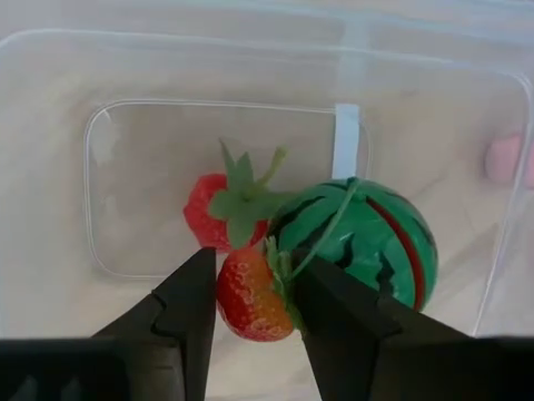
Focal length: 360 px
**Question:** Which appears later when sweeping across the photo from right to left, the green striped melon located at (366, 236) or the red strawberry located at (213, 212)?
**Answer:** the red strawberry

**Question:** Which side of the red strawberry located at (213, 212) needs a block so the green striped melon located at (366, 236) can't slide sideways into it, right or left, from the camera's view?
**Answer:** right

